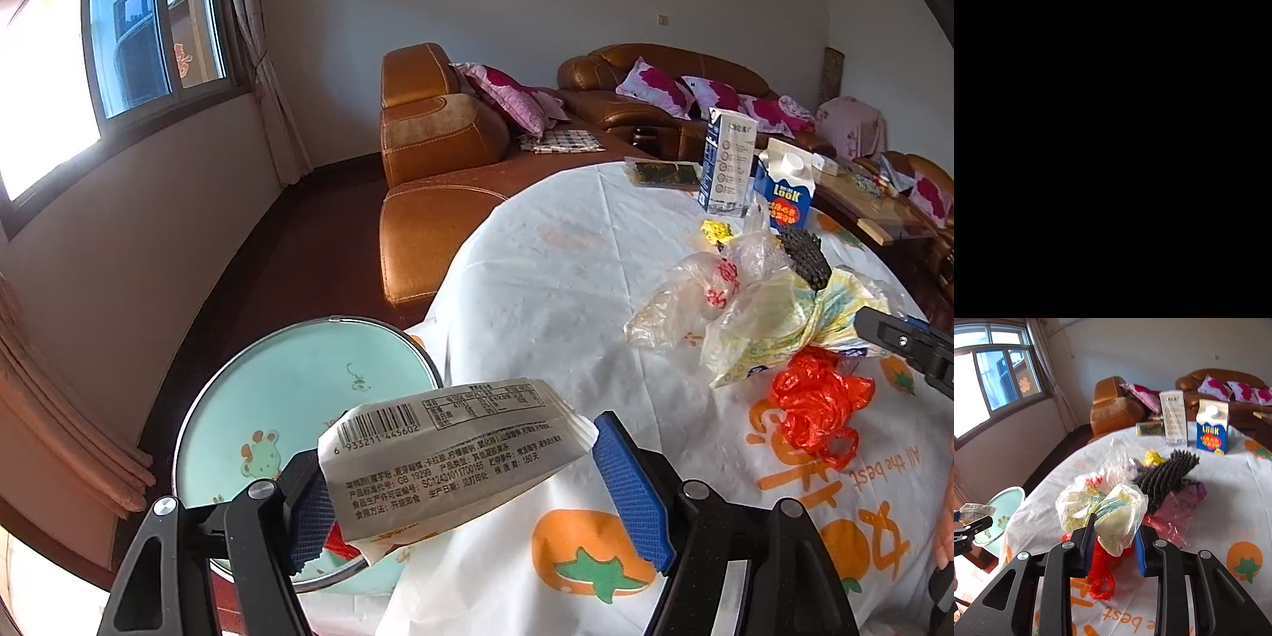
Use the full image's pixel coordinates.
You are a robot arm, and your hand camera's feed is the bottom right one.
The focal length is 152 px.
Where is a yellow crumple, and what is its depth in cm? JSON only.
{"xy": [1153, 457], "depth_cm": 29.0}
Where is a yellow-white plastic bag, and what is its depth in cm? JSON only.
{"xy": [1114, 511], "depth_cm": 11.6}
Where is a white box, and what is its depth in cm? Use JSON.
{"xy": [1175, 417], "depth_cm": 29.9}
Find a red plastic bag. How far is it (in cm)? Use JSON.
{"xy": [1102, 577], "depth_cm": 13.9}
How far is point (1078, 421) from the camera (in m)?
2.674
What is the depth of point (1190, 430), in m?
0.385
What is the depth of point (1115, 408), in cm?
116.3
